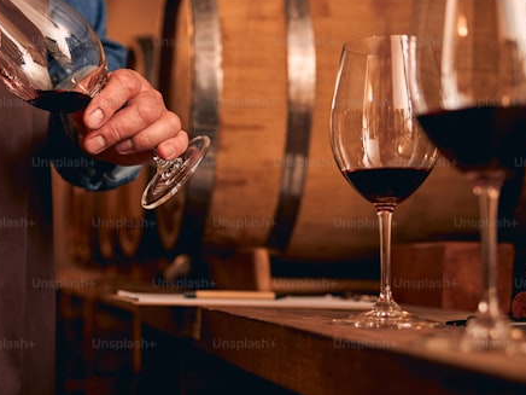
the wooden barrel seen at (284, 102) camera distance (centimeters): 115.0
